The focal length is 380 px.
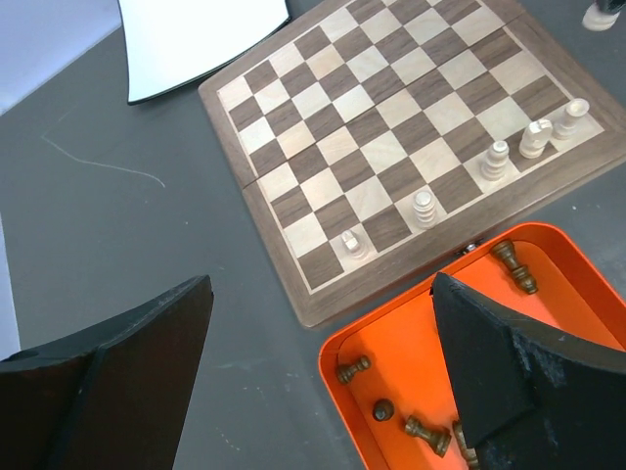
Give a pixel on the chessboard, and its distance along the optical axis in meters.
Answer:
(391, 88), 0.336 meters

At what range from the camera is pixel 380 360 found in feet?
0.986

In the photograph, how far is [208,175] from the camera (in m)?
0.406

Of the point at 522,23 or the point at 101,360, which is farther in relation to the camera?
the point at 522,23

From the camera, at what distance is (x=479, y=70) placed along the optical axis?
1.034 ft

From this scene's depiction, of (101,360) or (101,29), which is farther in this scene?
(101,29)

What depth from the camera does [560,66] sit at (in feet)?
0.969

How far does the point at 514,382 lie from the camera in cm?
8.5

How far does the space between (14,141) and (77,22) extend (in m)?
0.189

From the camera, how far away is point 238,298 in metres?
0.358

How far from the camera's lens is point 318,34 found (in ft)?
1.242

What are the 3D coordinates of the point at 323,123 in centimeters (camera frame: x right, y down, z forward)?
(0.5, -10.2, 34.9)

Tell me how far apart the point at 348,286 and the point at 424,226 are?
0.075 metres

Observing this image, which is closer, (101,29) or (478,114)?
(478,114)

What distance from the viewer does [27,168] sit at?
505mm

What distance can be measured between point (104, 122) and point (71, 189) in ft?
0.305

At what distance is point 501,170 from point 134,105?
0.403 m

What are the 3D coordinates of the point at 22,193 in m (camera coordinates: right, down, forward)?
(-0.388, -0.055, 0.496)
